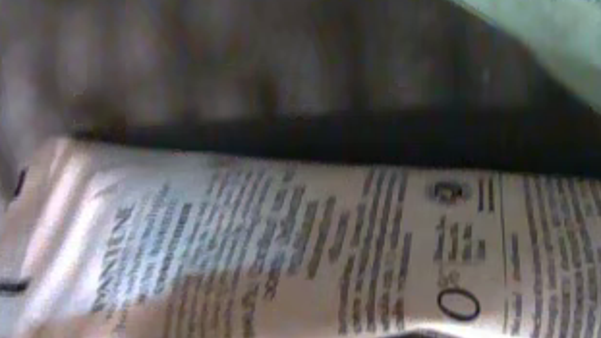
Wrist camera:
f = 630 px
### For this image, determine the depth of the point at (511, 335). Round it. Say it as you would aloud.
four inches

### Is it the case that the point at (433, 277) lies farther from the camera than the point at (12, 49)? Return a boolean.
false

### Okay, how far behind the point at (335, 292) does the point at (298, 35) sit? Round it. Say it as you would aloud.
one inch

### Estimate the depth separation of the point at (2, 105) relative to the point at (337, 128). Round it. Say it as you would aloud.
one inch

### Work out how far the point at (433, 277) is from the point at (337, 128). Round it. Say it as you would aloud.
two inches

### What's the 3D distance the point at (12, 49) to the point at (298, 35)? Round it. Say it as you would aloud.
three inches

